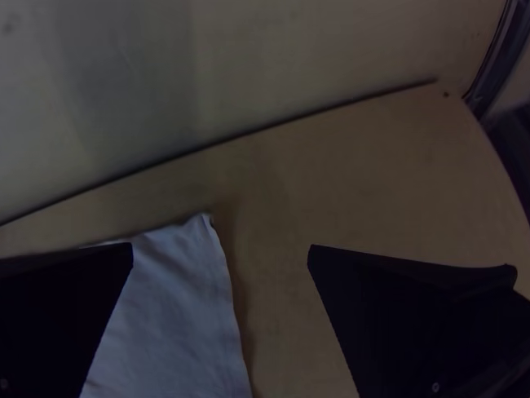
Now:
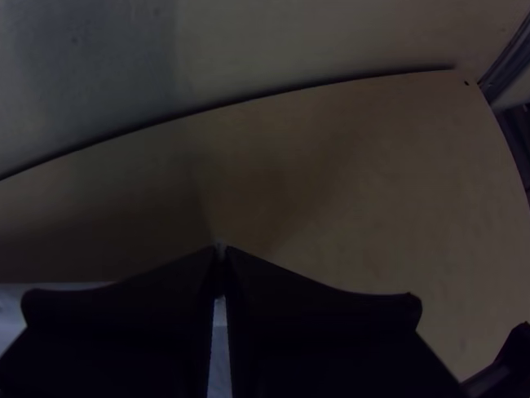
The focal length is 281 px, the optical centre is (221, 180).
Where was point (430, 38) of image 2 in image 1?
[405, 58]
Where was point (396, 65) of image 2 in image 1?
[377, 88]
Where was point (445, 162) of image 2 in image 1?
[424, 170]
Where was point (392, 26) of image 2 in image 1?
[363, 55]
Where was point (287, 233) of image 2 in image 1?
[276, 240]
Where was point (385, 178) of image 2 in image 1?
[363, 189]
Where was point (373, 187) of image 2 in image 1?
[351, 198]
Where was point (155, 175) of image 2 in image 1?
[171, 199]
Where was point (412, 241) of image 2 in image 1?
[392, 243]
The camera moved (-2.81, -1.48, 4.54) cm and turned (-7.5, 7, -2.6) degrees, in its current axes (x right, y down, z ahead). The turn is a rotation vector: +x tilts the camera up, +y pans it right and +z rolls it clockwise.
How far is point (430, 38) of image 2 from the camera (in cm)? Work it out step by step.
In image 1: (405, 58)
Lens distortion: too large to triangulate
Depth ≈ 18.2 cm
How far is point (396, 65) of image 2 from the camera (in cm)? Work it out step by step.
In image 1: (377, 88)
Lens distortion: too large to triangulate
Depth ≈ 21.5 cm
